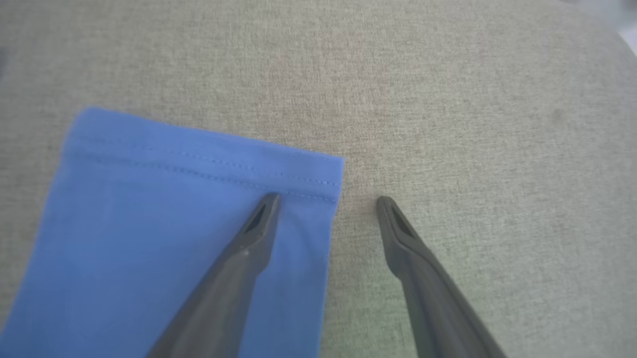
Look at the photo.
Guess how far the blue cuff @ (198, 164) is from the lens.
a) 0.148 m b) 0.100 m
b
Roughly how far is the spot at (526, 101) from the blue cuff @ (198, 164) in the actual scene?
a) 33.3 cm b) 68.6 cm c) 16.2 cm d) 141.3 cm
c
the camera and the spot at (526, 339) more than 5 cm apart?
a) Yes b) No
a
